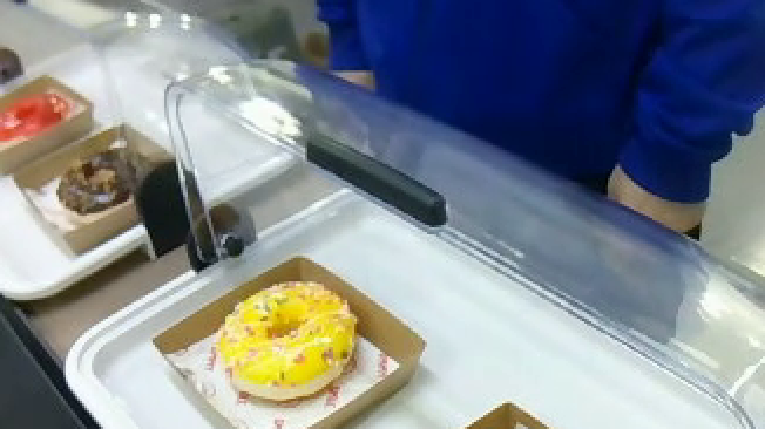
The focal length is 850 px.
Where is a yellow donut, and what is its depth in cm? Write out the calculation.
Position in the image: (287, 341)
Opposite edges: (228, 368), (350, 314)
Span in the image = √((350 - 228)² + (368 - 314)²) = 133 px
Actual span ≈ 8.8 cm
Depth = focal length · actual span / span in the image = 850 · 8.8 / 133 = 56.2 cm
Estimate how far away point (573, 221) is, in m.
0.362
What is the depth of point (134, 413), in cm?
55.1
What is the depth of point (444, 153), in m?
0.406
